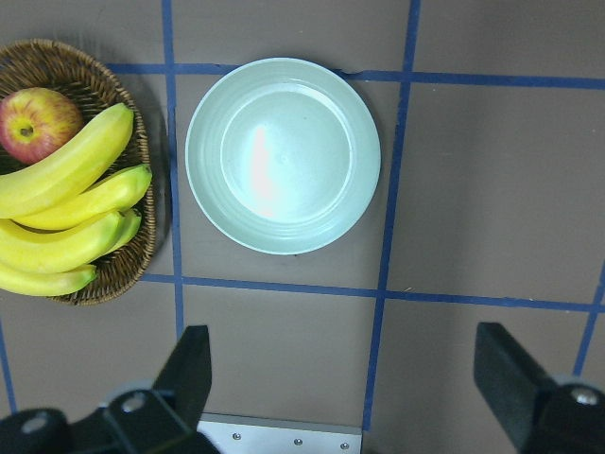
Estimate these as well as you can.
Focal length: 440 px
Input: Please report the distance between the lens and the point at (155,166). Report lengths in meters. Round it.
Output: The distance between the lens and the point at (155,166) is 0.48 m.
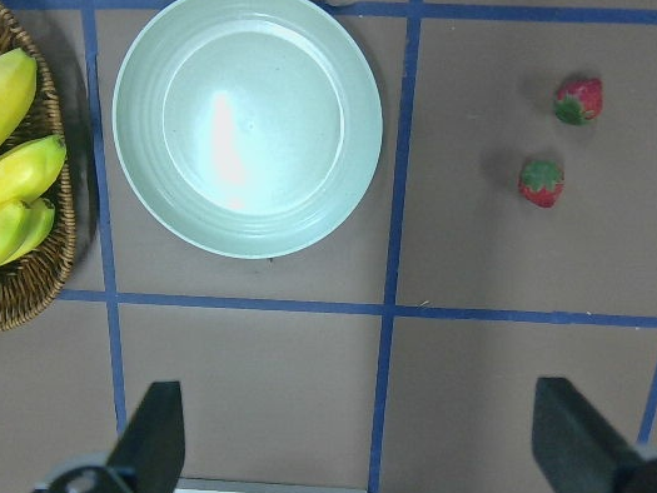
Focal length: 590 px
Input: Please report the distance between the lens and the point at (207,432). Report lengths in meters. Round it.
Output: The distance between the lens and the point at (207,432) is 0.54 m.
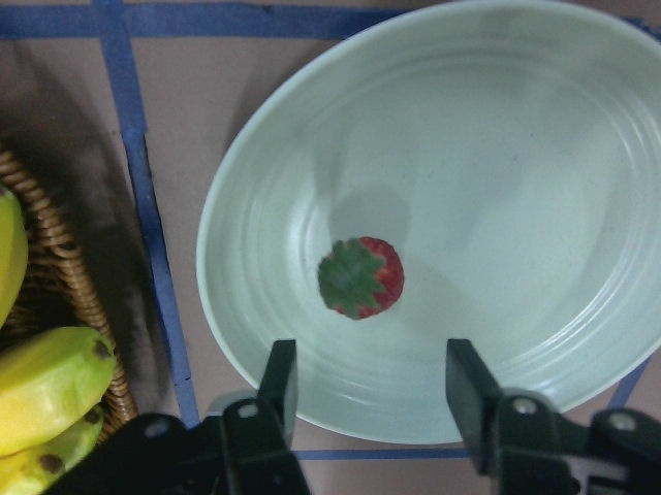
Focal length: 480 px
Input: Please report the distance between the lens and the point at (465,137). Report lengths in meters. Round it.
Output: The distance between the lens and the point at (465,137) is 0.17 m.
